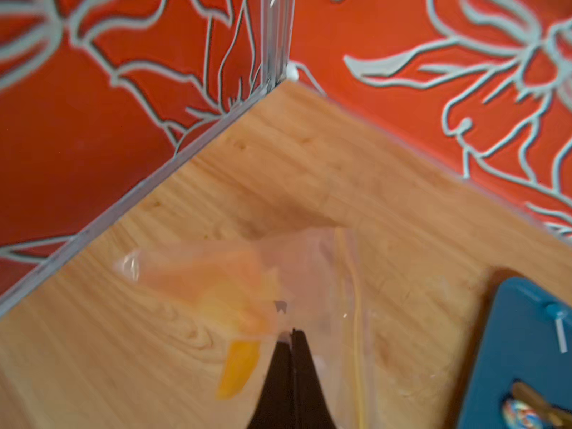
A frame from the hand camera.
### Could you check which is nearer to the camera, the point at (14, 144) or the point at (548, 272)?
The point at (14, 144).

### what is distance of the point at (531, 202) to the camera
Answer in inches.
12.8 in.

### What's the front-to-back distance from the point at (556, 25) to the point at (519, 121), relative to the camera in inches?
2.5 in.

